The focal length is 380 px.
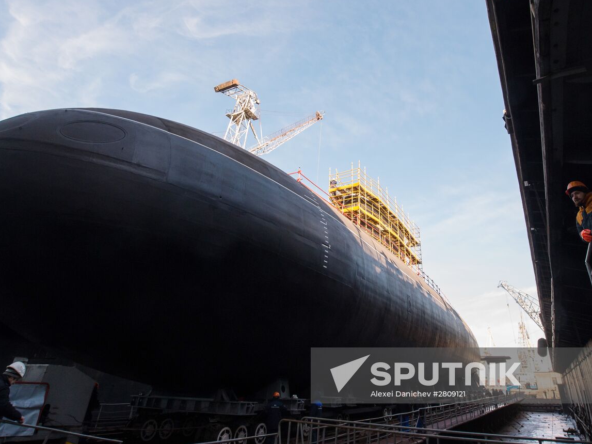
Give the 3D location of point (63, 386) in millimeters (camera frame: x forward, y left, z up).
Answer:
(7024, 4317, -3046)

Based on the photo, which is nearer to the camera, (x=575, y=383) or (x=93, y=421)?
(x=93, y=421)

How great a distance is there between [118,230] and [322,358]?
587 centimetres

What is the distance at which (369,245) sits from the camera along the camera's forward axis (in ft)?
41.2

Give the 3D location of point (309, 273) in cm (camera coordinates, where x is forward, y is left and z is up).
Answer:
(805, -28, -108)

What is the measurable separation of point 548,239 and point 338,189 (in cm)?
2275

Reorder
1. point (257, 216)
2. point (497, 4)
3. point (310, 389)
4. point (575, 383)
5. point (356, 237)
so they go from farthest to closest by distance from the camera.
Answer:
1. point (575, 383)
2. point (356, 237)
3. point (310, 389)
4. point (257, 216)
5. point (497, 4)

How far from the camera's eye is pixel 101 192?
5691 millimetres

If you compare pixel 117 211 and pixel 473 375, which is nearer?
pixel 117 211

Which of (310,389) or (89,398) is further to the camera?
(310,389)

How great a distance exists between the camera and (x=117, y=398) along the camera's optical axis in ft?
42.1

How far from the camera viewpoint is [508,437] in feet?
19.2

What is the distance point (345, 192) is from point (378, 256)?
60.4 feet

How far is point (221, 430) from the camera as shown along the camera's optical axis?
7.54 meters

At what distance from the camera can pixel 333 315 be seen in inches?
352

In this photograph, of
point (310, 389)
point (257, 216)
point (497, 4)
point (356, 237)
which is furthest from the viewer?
point (356, 237)

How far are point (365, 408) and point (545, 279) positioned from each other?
9.21 metres

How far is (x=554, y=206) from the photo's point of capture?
715 centimetres

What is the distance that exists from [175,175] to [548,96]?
18.1 feet

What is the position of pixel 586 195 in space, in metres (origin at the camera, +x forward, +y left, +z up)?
(5.35, -3.97, 0.36)

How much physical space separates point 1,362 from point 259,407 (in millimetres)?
11196

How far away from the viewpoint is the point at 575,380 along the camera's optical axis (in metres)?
23.8

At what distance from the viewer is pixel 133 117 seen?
7254mm
